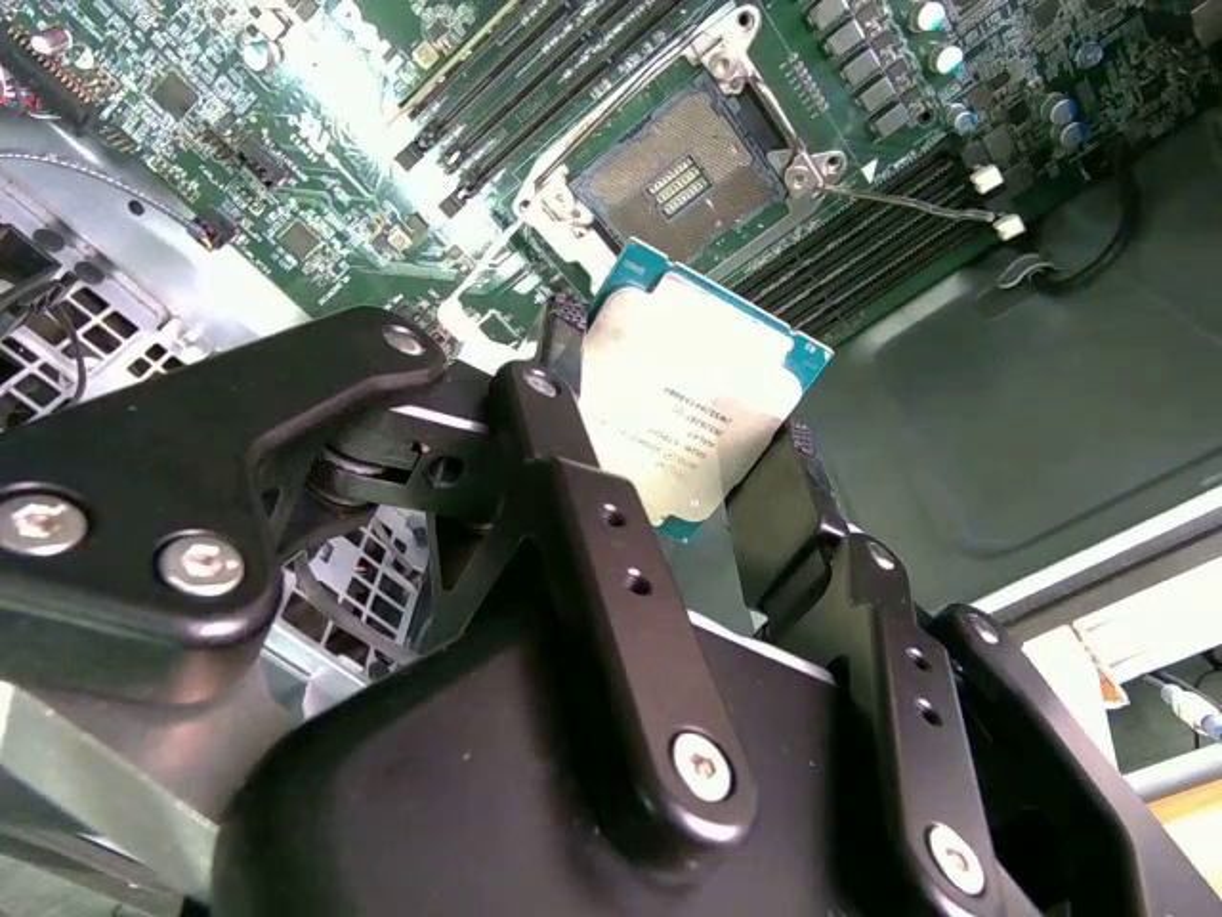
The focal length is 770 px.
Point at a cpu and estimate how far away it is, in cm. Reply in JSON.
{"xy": [713, 390], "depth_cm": 14.3}
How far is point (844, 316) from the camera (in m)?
0.29
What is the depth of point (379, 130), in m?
0.26
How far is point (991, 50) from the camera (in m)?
0.24
